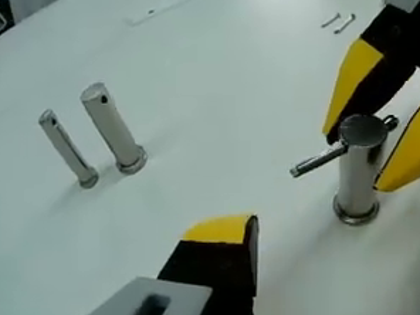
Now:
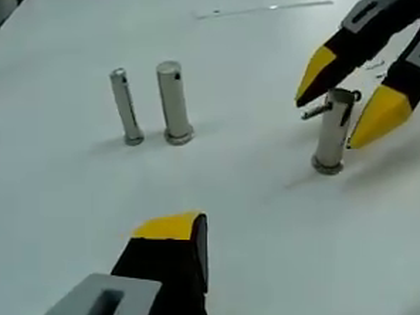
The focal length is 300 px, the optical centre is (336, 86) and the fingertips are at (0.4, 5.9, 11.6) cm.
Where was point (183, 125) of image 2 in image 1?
[132, 149]
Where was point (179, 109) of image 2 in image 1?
[120, 134]
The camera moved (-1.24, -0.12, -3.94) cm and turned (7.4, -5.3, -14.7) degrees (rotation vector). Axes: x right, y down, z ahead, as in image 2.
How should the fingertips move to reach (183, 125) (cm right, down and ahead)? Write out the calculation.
Match in image 1: (132, 149)
Lens distortion: too large to triangulate
Estimated depth ≈ 21.5 cm
Right of the camera ≈ -12.1 cm
Down from the camera ≈ 3.1 cm
Offset = (right, down, depth) - fingertips = (-12.1, 3.1, 21.5) - (0.4, 5.9, 11.6) = (-12.5, -2.8, 9.9) cm
Would the fingertips close on that exact spot? no
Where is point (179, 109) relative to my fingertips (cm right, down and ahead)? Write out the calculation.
Match in image 1: (120, 134)
Lens distortion: too large to triangulate
Estimated depth ≈ 20.6 cm
Right of the camera ≈ -12.0 cm
Down from the camera ≈ 1.8 cm
Offset = (right, down, depth) - fingertips = (-12.0, 1.8, 20.6) - (0.4, 5.9, 11.6) = (-12.4, -4.1, 9.0) cm
Would the fingertips close on that exact spot? no
